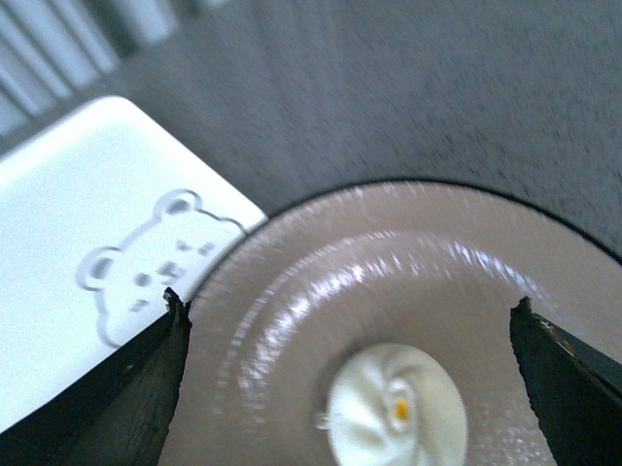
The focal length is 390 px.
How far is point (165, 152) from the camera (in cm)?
33.5
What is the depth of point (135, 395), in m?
0.07
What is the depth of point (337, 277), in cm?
20.5
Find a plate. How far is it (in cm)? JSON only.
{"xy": [424, 266], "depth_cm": 19.9}
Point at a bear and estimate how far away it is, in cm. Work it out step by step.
Position in the image: (171, 249)
Opposite edges: (97, 307), (215, 216)
Apparent size = √((215 - 97)² + (307 - 216)²) = 149 px
Real size ≈ 10.1 cm
Depth = focal length × real size / apparent size = 390 × 10.1 / 149 = 26.4 cm
